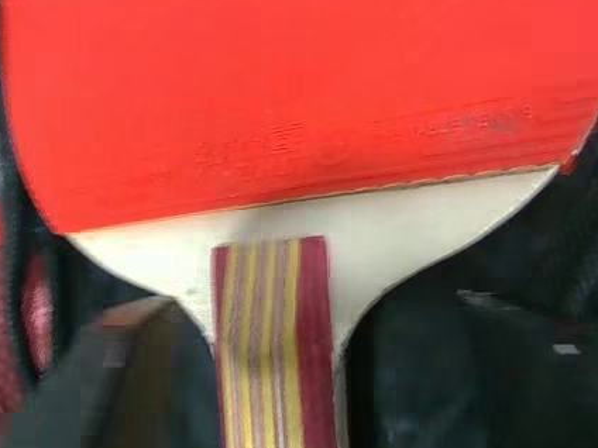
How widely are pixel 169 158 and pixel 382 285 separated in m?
0.054

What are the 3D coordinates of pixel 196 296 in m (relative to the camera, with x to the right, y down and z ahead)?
(-0.021, 0.015, 0.115)

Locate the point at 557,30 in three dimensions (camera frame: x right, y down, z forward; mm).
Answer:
(44, -33, 100)

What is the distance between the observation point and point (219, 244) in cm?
11.5

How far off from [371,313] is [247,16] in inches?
2.64

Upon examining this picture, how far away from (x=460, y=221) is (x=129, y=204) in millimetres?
71

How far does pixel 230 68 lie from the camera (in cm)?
11.9

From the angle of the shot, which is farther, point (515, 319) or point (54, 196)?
point (54, 196)

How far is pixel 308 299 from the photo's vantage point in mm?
104

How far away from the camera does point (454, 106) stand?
0.100 m

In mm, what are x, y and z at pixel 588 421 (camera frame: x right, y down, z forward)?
(36, 25, 71)

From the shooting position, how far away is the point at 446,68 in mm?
102

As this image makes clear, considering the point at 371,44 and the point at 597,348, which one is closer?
the point at 597,348

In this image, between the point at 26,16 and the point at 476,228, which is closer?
the point at 476,228

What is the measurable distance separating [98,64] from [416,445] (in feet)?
0.363

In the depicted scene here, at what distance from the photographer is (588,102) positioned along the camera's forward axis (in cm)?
9.8

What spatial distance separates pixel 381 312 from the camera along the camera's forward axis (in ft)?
0.380

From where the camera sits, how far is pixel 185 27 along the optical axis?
0.123 meters

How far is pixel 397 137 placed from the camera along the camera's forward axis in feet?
0.341

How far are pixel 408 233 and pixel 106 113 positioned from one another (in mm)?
74

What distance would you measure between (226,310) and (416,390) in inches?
1.65
